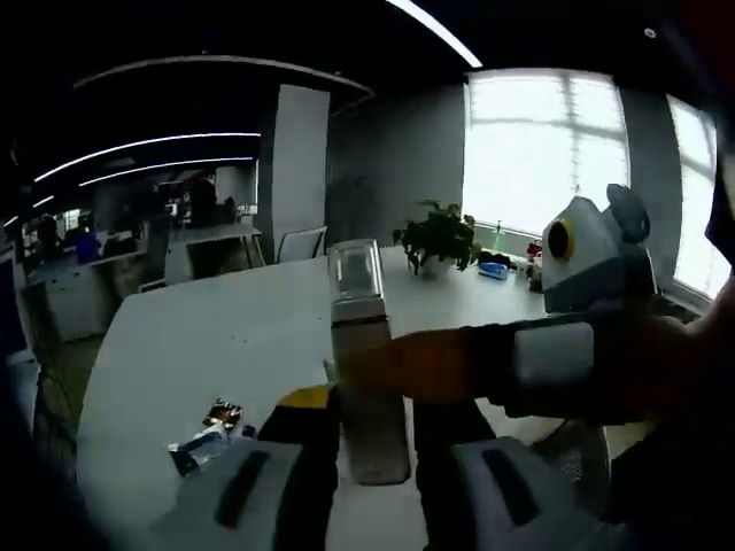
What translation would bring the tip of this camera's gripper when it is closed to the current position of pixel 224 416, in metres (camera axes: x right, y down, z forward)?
(-0.255, 0.196, 0.188)

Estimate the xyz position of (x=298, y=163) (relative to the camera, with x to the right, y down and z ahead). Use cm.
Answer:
(-92.0, -139.3, 269.7)

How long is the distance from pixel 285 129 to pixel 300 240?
79.50 inches

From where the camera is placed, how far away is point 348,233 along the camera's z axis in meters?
3.790

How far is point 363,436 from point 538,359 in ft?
0.255

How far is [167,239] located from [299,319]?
1.718 meters

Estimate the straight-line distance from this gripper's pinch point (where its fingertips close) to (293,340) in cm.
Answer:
49.9

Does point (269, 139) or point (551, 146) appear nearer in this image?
point (551, 146)

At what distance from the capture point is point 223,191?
172.42 inches

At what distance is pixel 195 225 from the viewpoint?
3.177 metres

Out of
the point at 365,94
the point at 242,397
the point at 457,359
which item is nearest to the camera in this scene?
the point at 457,359

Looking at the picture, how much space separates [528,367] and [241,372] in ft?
1.721

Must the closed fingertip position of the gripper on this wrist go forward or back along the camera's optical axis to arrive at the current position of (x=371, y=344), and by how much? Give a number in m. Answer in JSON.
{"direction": "back", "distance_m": 0.019}

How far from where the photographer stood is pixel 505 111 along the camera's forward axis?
180.6 cm

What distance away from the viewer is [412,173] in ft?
9.168

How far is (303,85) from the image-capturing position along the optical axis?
8.127 feet

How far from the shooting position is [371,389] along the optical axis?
3.78 inches

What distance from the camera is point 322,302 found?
2.605 feet

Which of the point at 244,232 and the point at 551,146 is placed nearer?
the point at 551,146

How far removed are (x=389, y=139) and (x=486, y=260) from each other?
244.1 centimetres

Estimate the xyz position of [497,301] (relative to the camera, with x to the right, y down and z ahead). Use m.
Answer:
(0.488, 0.101, 0.846)

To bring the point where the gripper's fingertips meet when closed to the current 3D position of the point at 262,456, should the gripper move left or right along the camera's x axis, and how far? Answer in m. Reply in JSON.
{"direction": "left", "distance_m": 0.030}

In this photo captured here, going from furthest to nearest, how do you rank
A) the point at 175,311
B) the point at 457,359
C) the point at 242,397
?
the point at 175,311, the point at 242,397, the point at 457,359

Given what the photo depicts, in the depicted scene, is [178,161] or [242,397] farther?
[178,161]

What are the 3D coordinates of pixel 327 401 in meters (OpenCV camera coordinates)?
(-0.019, 0.054, 0.092)

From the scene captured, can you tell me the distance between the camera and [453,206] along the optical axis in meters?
1.081

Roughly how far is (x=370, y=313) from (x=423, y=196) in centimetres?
288.4
